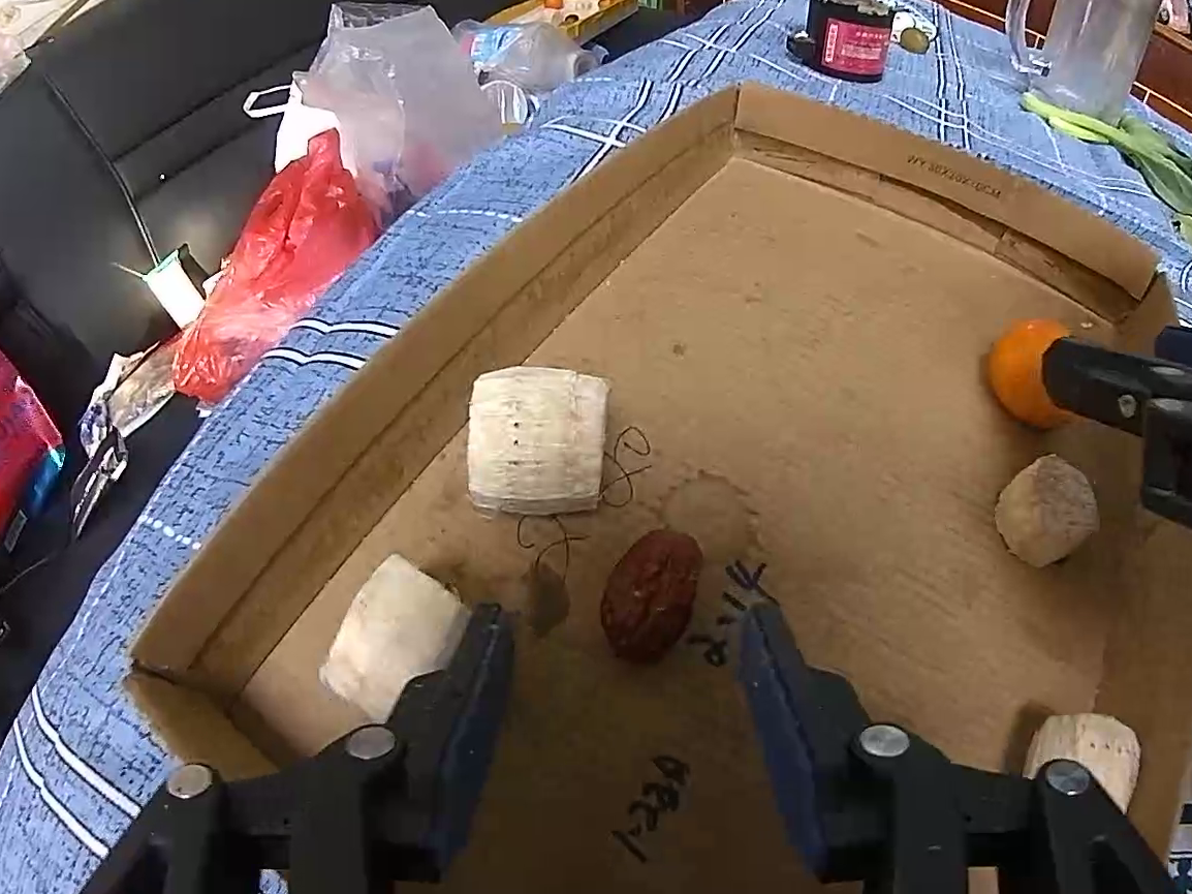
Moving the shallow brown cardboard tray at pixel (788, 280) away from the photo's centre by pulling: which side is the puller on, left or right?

right

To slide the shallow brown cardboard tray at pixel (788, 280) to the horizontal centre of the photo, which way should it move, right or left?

left

